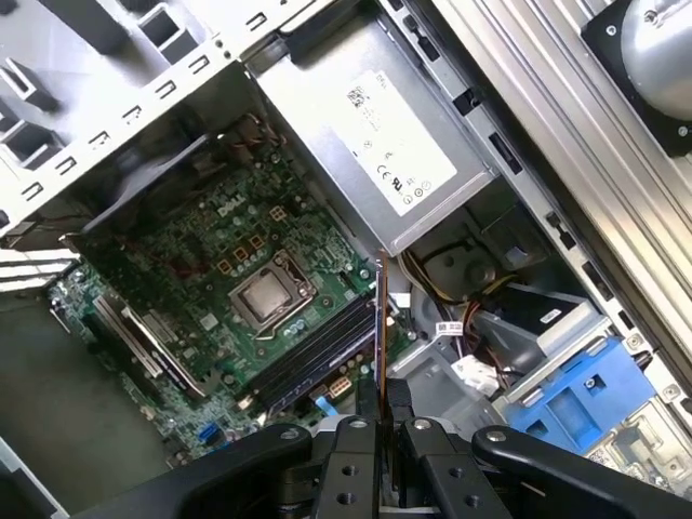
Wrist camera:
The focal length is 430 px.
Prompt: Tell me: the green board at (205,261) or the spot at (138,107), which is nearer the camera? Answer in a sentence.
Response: Comparing the green board at (205,261) and the spot at (138,107), the smaller distance from the camera belongs to the spot at (138,107).

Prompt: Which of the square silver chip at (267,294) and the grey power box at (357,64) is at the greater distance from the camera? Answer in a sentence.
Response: Looking at the square silver chip at (267,294) and the grey power box at (357,64), the one further back is the square silver chip.

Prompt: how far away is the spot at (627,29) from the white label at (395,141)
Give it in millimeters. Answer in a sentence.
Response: The Euclidean distance from the white label at (395,141) to the spot at (627,29) measures 309 millimetres.

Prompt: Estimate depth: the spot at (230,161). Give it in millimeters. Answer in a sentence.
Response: In this image, the depth of the spot at (230,161) is roughly 308 millimetres.

